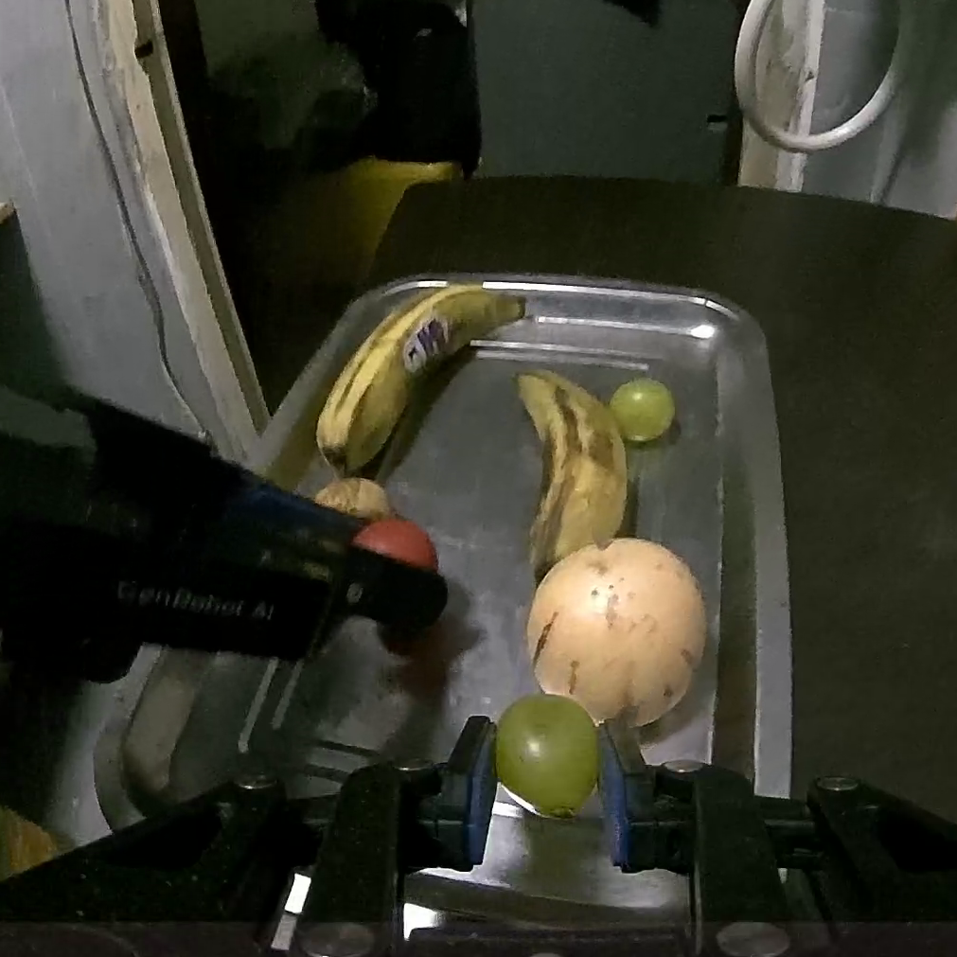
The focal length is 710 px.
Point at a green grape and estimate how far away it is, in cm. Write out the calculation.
Position in the image: (546, 736)
Endpoints: (547, 695), (547, 814)
Apparent span = 814 - 695 = 119 px
Physical span ~ 2.5 cm
Depth = focal length * physical span / apparent span = 710 * 2.5 / 119 = 14.9 cm
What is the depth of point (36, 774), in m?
0.87
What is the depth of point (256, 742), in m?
0.21
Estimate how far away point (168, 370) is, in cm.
89.0
